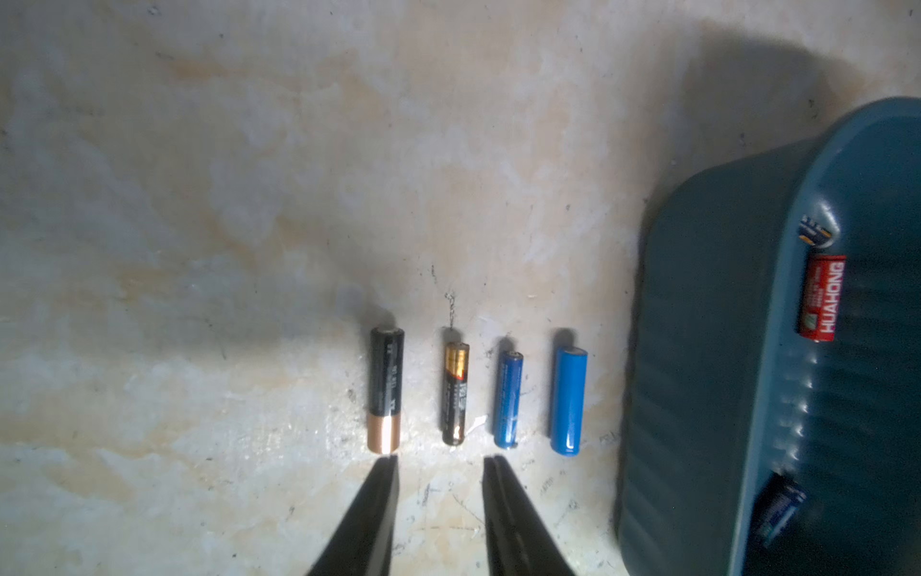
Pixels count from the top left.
Q1. gripper to the black-and-copper battery located at (455,351) move?? left right up down fwd back
(Unit: mm)
A1. right 2, up 3, forward 51

Q2. Please report the left/right offset of the blue battery located at (571,356) from the gripper. (Unit: mm)
A2. right 56

